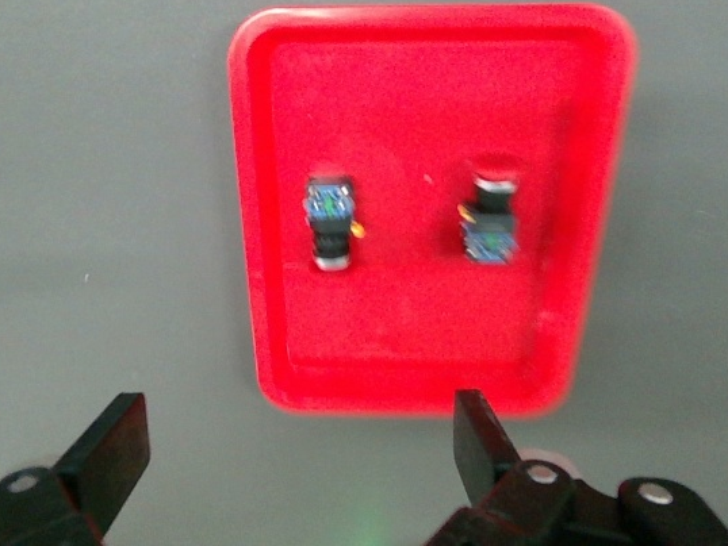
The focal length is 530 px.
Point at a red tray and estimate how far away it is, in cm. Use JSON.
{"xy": [405, 99], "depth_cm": 38.0}
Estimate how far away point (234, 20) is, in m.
0.36
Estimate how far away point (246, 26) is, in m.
0.34
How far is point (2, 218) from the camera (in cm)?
43.2
